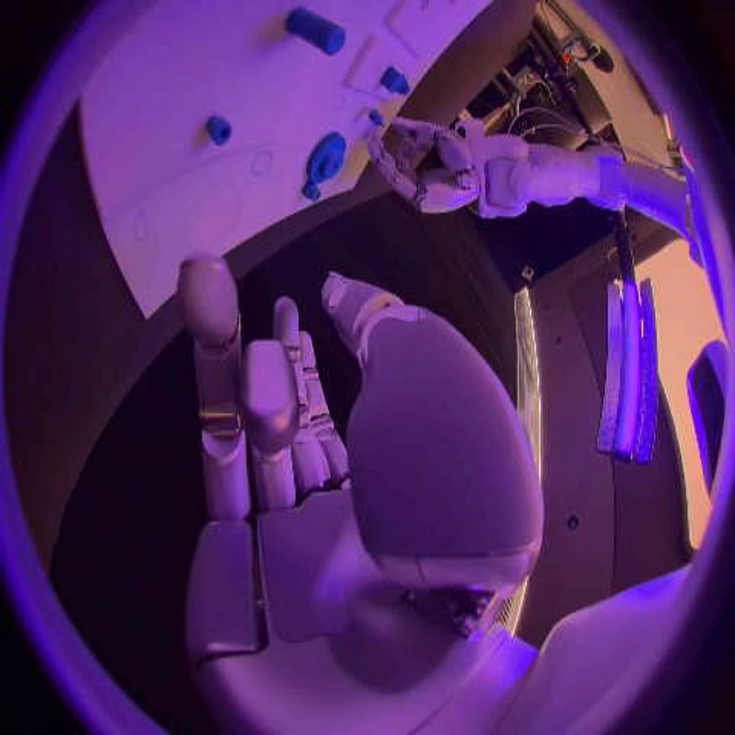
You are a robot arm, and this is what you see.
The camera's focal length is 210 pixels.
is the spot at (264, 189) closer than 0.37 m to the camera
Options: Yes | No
Yes
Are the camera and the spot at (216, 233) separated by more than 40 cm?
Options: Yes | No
No
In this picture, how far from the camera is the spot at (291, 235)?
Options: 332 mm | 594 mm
332 mm
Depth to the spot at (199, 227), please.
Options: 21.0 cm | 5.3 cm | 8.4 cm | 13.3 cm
13.3 cm
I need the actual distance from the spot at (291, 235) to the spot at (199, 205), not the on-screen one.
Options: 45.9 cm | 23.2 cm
23.2 cm
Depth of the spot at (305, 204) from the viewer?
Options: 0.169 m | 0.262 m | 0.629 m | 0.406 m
0.262 m
